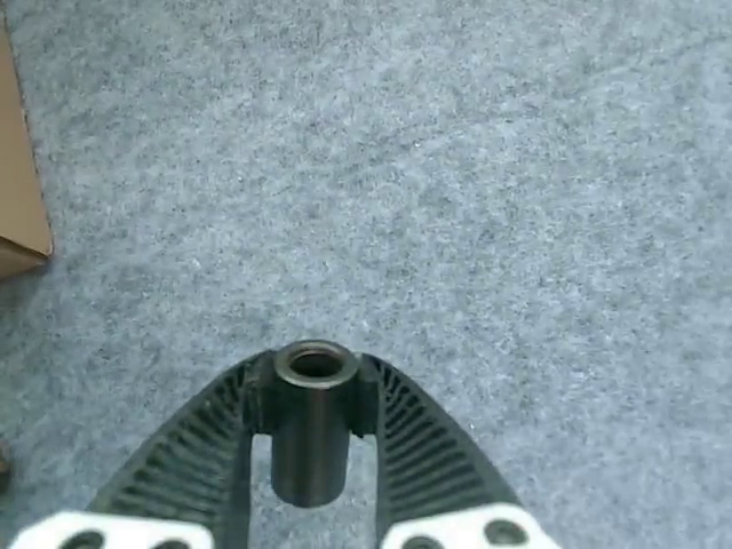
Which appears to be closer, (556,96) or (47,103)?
(556,96)

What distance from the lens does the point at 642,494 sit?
5.78 inches

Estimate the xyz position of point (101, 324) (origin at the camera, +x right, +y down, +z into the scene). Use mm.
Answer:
(-88, 21, 180)

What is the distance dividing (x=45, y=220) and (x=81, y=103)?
4.9 cm

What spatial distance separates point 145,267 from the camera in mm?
183

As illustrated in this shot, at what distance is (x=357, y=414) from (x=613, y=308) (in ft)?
0.30

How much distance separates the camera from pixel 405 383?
112mm

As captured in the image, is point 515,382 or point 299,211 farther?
point 299,211

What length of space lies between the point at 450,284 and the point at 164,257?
0.10 metres

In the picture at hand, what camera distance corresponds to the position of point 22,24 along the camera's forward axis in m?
0.22

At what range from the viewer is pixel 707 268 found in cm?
16.0

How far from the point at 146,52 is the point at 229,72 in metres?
0.04

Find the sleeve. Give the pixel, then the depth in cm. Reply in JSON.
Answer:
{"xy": [312, 436], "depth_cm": 11.1}

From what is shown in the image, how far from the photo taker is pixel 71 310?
183mm

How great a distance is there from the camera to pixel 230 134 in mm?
193

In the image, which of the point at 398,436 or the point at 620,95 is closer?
the point at 398,436

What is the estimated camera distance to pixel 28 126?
206 mm

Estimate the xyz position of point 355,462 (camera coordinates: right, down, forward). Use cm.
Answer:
(-0.1, 6.0, 15.9)
